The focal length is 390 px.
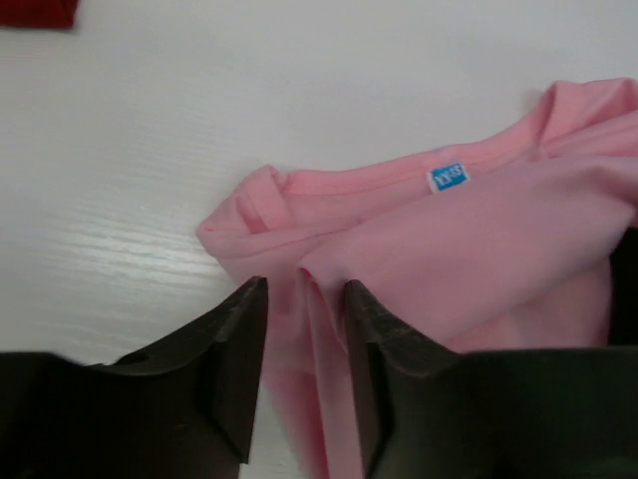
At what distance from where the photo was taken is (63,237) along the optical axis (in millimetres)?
177

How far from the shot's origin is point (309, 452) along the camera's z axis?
17.8 cm

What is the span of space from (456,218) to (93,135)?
0.173m

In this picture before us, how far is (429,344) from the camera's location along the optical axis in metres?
0.085

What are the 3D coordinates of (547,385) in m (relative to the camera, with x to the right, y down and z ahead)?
(0.019, 0.012, 0.033)

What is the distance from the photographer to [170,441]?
0.061m

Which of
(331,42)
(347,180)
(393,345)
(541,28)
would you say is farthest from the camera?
(541,28)

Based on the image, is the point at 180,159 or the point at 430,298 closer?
the point at 430,298

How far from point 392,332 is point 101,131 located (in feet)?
0.558

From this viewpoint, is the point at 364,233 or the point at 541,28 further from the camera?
the point at 541,28

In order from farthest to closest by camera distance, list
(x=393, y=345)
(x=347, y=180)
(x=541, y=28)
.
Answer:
(x=541, y=28) > (x=347, y=180) > (x=393, y=345)

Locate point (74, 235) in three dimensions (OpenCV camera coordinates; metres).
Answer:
(-0.114, -0.005, 0.178)

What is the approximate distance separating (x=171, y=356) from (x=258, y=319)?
0.177 feet

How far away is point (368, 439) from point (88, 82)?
199mm

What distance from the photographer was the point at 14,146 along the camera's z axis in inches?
6.96

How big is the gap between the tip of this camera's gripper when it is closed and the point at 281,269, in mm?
23

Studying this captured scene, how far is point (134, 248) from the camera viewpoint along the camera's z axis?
0.596ft

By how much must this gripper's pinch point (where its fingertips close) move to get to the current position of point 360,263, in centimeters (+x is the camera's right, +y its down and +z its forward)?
(2.1, -0.9, 0.9)

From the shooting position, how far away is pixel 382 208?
184 mm

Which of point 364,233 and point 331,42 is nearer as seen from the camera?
point 364,233

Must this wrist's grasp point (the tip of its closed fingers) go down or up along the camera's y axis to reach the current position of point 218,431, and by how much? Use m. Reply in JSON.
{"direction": "down", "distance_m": 0.024}

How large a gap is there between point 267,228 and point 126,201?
7.0 centimetres

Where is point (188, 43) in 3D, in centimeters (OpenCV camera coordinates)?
(-6.7, -10.2, 19.6)

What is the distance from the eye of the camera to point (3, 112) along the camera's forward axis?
6.98 inches

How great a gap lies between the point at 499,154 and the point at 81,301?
0.704ft

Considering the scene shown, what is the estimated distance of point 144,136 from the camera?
188mm

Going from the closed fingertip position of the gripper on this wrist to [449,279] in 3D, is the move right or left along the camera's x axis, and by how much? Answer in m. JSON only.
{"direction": "right", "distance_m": 0.060}
